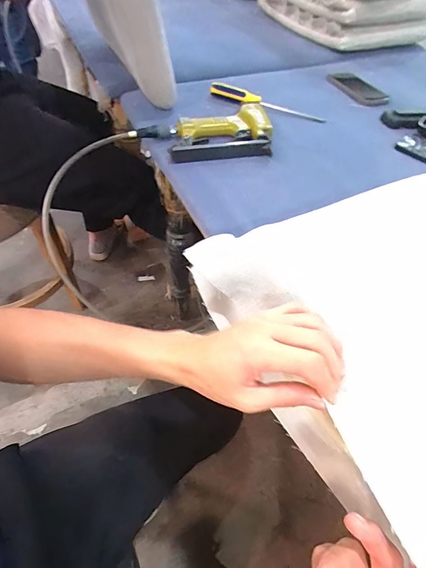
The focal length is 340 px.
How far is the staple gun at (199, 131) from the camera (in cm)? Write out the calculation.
Edges: (137, 137), (272, 125)
Real size ≈ 24.1 cm
Apparent size = √((272 - 137)² + (137 - 125)²) = 136 px
Distance from the camera = focal length · real size / apparent size = 340 · 24.1 / 136 = 60.2 cm
